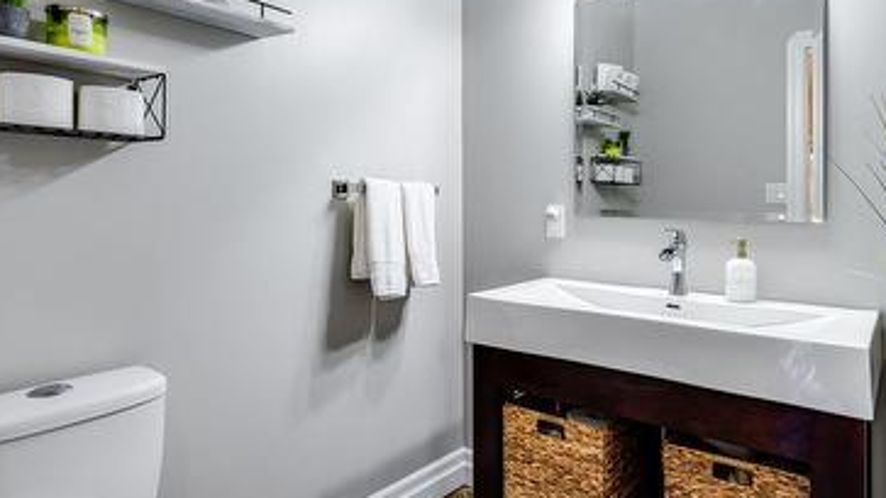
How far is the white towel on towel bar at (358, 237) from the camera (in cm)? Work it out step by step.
Opposite edges: (359, 192), (359, 281)
True size ≈ 28.6 cm
Size in pixels = 281 - 192 = 89 px
Focal length ≈ 610 px
Depth = focal length × true size / size in pixels = 610 × 28.6 / 89 = 196.0 cm
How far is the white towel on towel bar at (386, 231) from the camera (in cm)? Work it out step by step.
Opposite edges: (381, 178), (389, 300)
True size ≈ 39.0 cm
Size in pixels = √((389 - 381)² + (300 - 178)²) = 122 px
Depth = focal length × true size / size in pixels = 610 × 39.0 / 122 = 195.0 cm
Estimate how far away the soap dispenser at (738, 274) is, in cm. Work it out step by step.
Opposite edges: (741, 238), (740, 302)
True size ≈ 18.5 cm
Size in pixels = √((741 - 740)² + (302 - 238)²) = 64 px
Depth = focal length × true size / size in pixels = 610 × 18.5 / 64 = 176.3 cm
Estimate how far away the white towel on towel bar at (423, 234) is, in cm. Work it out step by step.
Opposite edges: (418, 181), (424, 286)
True size ≈ 35.9 cm
Size in pixels = √((424 - 418)² + (286 - 181)²) = 105 px
Depth = focal length × true size / size in pixels = 610 × 35.9 / 105 = 208.6 cm
